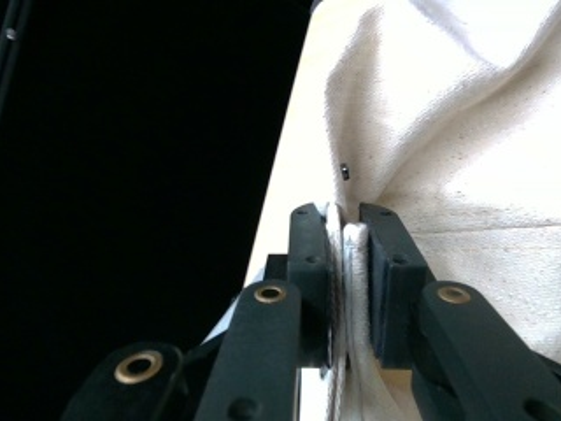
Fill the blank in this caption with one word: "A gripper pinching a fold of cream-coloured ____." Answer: Fabric
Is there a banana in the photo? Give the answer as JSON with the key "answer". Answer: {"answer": "no"}
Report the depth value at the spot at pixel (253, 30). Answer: Roughly 49.5 inches from the viewpoint.
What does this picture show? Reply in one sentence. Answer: Two dark gripper fingers pinch a fold of off-white fabric at the edge of a pale surface, with a black area to the left.
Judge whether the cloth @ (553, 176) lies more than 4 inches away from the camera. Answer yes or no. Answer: yes
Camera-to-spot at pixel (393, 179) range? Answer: Around 6.4 inches.
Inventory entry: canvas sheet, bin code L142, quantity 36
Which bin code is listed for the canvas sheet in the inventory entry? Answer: The bin code listed is L142.
